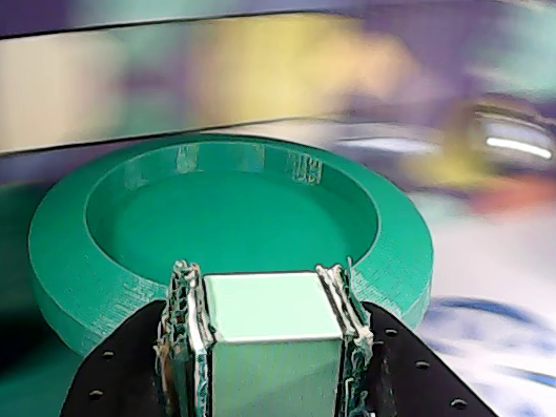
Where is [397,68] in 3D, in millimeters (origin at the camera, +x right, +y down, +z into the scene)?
(64, -75, 366)

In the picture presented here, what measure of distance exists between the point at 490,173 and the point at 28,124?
0.909ft

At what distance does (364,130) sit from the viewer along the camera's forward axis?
377mm

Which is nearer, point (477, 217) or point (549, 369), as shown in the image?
point (549, 369)

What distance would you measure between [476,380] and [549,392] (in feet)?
0.109

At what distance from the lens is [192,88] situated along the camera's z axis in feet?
1.066

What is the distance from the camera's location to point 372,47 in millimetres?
354

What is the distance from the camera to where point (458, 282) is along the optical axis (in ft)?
1.263

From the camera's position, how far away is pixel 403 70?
0.368 metres

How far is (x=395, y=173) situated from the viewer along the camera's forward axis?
398 millimetres

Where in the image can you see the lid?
(228, 220)

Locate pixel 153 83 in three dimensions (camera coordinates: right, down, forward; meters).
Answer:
(-0.057, -0.058, 0.316)

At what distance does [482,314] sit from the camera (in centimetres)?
35.9

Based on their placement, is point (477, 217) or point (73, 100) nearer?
point (73, 100)

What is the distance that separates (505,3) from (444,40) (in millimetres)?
43

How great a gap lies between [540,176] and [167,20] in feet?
0.901

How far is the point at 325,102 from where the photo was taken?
358 millimetres
